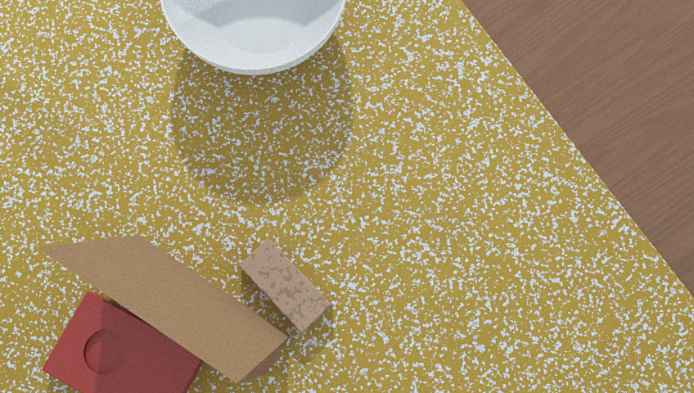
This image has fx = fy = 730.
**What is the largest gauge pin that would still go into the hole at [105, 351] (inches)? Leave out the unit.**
1.0

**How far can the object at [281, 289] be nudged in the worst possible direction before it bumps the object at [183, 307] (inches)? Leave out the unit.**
0.2

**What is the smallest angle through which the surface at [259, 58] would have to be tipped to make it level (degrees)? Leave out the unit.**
38

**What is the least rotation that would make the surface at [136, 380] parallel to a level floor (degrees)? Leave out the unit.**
0

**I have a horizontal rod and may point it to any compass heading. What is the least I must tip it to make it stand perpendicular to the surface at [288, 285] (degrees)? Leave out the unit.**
90

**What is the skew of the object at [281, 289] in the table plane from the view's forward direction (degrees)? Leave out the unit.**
42

